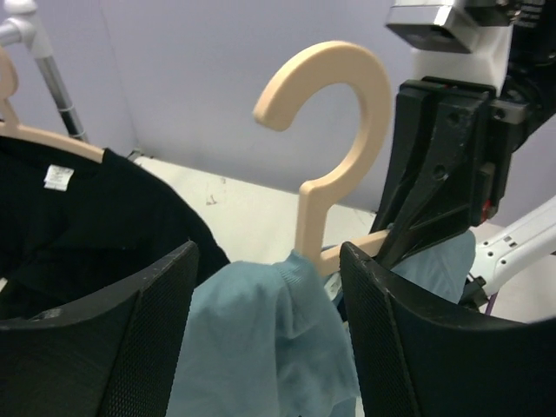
Estimate depth: pixel x=276, y=273.
About 18.3 cm
Estimate depth: pixel x=519, y=37.
About 22.3 cm
Estimate depth: pixel x=516, y=305.
About 60.9 cm
Estimate depth: pixel x=433, y=264.
About 27.1 cm
Estimate depth: pixel x=260, y=327.
About 17.6 cm
Estimate depth: pixel x=402, y=172.
About 23.0 cm
